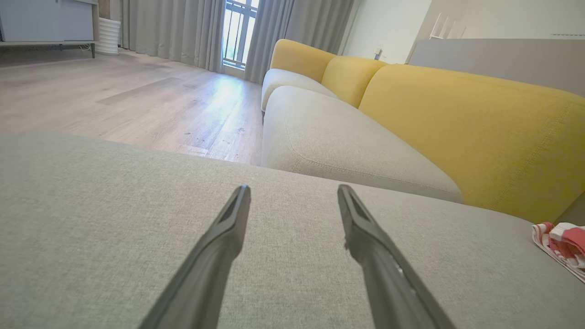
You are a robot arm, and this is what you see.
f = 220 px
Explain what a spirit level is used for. A spirit level is used to check whether a surface is perfectly horizontal or vertical.
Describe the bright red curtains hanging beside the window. The curtains beside the window are gray, not bright red, and they hang in long vertical folds.
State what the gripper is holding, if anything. Nothing
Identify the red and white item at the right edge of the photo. It looks like a piece of patterned fabric.
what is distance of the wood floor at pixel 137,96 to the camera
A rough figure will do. 1.51 m.
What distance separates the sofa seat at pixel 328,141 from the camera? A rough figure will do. 0.60 m.
